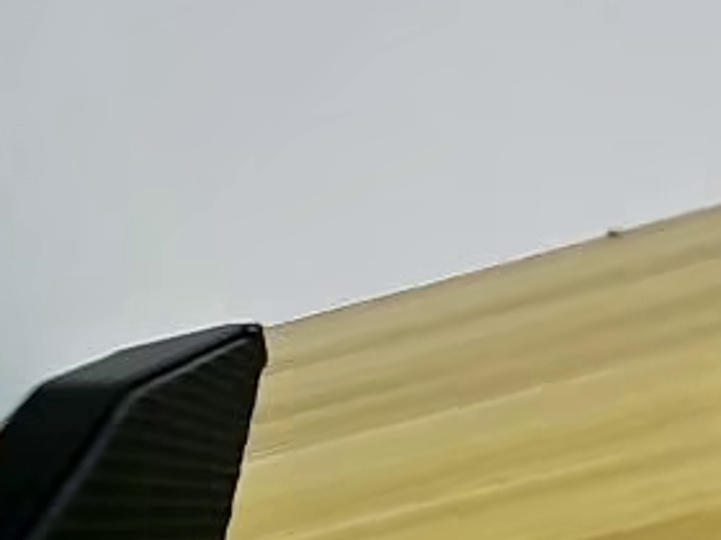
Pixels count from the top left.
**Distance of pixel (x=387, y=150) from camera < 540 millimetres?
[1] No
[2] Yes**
[1]

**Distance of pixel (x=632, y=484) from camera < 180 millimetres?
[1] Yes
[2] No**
[2]

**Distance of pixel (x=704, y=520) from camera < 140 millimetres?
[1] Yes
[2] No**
[2]

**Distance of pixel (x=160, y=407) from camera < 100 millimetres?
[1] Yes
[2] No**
[1]

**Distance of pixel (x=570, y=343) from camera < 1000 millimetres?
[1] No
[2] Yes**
[2]

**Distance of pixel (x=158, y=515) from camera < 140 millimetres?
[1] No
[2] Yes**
[2]

